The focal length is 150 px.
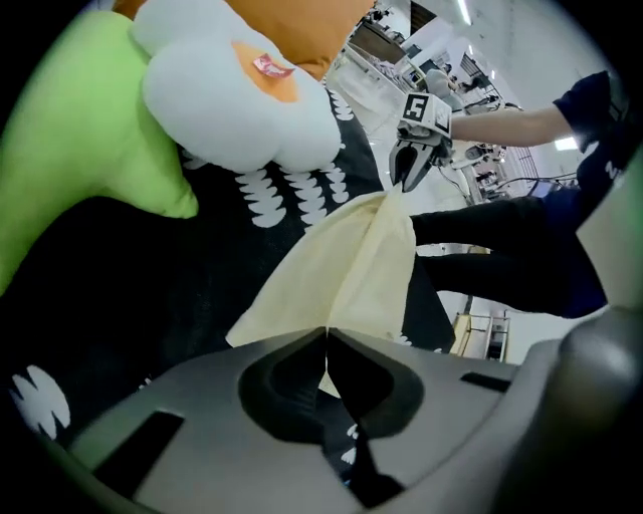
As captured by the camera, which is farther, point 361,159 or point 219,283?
point 361,159

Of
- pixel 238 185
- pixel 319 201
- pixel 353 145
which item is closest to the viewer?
pixel 238 185

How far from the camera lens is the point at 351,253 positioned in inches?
8.62

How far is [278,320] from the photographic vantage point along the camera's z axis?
0.555 ft

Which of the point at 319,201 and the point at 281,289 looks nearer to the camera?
the point at 281,289

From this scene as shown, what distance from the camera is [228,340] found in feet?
0.47

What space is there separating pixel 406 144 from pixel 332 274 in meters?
0.30

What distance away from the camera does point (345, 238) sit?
221 millimetres

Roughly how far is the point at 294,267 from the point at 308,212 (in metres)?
0.08

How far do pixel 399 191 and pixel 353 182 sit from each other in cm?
9.6

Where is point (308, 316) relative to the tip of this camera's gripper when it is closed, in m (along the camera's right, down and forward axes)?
(-0.026, 0.021, 0.072)

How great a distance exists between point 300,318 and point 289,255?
8.0cm

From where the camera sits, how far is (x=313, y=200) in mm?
211

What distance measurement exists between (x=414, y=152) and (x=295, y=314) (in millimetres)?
357

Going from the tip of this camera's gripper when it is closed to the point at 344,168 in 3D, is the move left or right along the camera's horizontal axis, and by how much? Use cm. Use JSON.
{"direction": "right", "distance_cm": 2.9}

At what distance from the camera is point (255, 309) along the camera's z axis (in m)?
0.16

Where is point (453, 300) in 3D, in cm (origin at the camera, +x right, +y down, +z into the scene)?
(155.5, 52.1, 145.1)

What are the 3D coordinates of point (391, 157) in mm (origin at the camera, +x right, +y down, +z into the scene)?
(147, -219, 279)

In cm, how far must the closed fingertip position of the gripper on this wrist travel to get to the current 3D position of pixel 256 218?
14.9

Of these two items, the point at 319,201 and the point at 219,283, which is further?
the point at 319,201

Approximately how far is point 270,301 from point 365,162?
0.32 meters

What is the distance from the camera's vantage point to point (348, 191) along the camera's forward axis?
241mm

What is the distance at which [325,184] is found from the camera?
224 mm

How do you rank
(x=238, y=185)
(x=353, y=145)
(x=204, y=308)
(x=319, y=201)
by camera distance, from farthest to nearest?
1. (x=353, y=145)
2. (x=319, y=201)
3. (x=238, y=185)
4. (x=204, y=308)

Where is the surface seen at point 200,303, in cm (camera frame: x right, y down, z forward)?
(-13.4, 5.1, 13.4)

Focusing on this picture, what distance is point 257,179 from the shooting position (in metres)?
0.18
